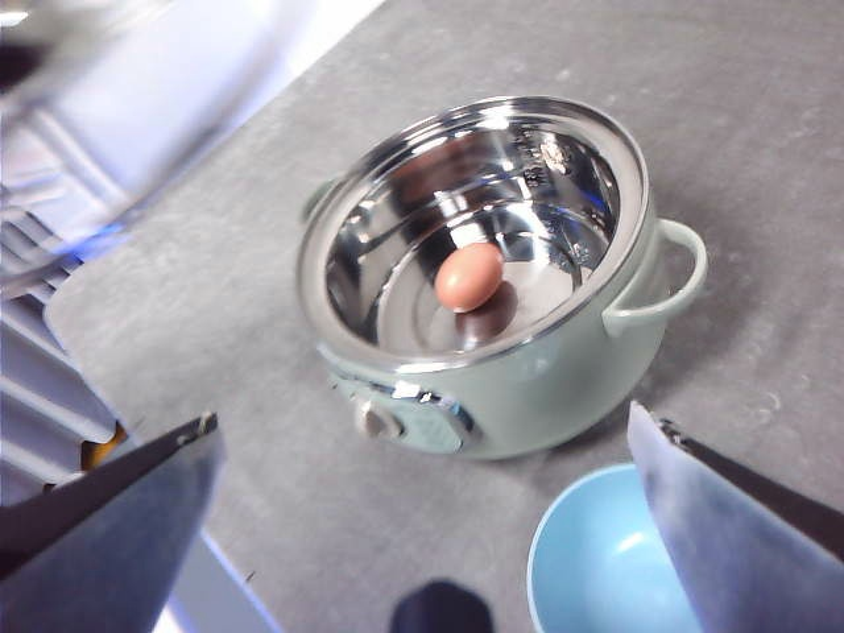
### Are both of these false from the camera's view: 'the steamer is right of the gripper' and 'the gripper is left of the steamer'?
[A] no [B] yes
A

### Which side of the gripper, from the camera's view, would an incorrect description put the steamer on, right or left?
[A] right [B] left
B

